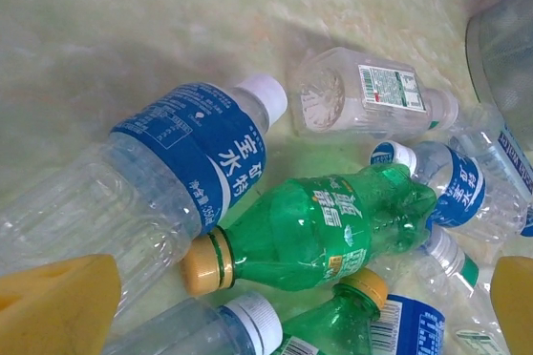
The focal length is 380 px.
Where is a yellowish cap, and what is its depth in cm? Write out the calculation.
Pixel: (207, 273)
Edges: (180, 269), (230, 255)
Apparent span = √((230 − 180)² + (269 − 255)²) = 52 px
Physical span ≈ 2.5 cm
Depth = focal length × physical span ÷ apparent span = 380 × 2.5 ÷ 52 = 18.3 cm
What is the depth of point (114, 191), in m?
0.138
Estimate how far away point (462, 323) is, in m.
0.322
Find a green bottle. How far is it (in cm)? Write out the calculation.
Pixel: (315, 229)
Edges: (290, 180), (324, 282)
Apparent span = √((324 − 290)² + (282 − 180)²) = 108 px
Physical span ≈ 5.8 cm
Depth = focal length × physical span ÷ apparent span = 380 × 5.8 ÷ 108 = 20.4 cm
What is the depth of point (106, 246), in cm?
13.2
